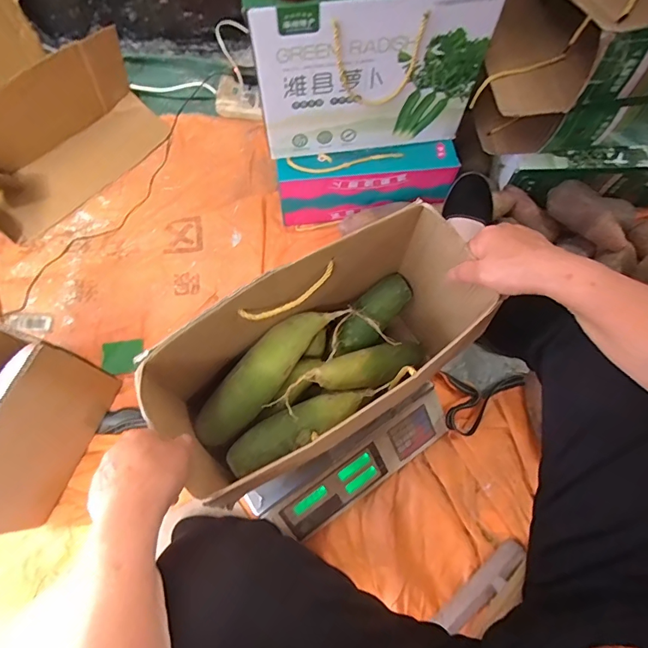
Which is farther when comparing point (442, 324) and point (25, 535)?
point (25, 535)

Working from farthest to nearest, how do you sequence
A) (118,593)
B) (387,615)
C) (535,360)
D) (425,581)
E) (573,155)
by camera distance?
(573,155), (425,581), (535,360), (387,615), (118,593)

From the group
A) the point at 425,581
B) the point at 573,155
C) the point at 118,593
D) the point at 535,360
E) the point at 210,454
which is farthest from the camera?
the point at 573,155

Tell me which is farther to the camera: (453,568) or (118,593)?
(453,568)

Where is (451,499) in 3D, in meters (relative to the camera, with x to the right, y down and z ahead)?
(0.213, 0.293, 0.719)

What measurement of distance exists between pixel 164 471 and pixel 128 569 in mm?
72

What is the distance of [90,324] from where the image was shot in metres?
0.819

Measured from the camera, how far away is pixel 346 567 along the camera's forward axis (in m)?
0.645

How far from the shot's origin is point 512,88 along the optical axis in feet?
2.305

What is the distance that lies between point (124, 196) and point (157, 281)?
23.1cm

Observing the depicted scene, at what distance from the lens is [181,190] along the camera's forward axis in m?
0.924

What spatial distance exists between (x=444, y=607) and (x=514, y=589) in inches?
4.14

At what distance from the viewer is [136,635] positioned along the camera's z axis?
9.52 inches

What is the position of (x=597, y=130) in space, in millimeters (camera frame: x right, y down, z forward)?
(483, -342, 765)

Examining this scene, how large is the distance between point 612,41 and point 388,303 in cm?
43.7

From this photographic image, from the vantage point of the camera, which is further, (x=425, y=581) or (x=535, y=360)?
(x=425, y=581)

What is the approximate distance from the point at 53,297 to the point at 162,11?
0.654 metres

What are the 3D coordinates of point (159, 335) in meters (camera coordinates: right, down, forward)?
(-0.313, 0.021, 0.822)

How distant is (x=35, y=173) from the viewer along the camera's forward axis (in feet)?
3.156

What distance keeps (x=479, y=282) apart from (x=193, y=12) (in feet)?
3.025

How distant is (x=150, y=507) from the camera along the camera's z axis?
299mm

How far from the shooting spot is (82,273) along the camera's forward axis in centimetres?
86.9

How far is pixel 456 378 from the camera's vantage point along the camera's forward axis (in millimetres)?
792
